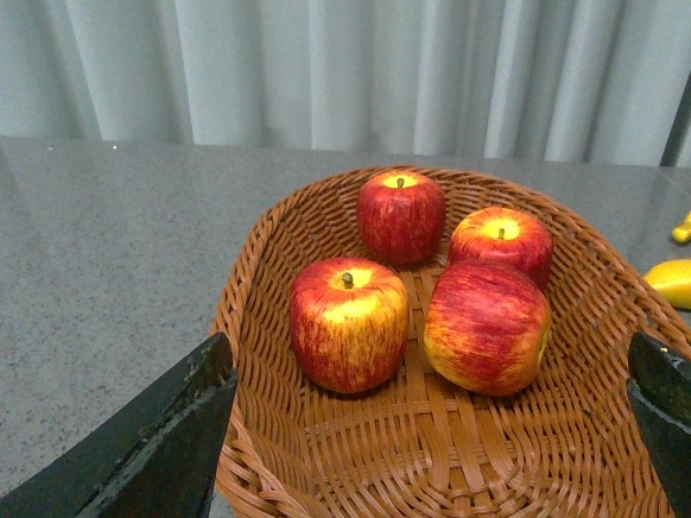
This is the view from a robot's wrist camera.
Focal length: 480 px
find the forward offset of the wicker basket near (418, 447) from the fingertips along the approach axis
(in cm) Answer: The wicker basket near (418, 447) is 7.7 cm ahead.
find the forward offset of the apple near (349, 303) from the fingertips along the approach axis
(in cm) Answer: The apple near (349, 303) is 11.3 cm ahead.
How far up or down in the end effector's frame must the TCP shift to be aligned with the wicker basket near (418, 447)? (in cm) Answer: It's 14.0 cm down.
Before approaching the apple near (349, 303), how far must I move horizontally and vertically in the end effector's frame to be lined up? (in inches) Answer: Shift 0.9 in left and 3.1 in down.
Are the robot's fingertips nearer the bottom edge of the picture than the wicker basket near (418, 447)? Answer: No.
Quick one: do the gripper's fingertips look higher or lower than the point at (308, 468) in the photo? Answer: The gripper's fingertips are higher in the photo.
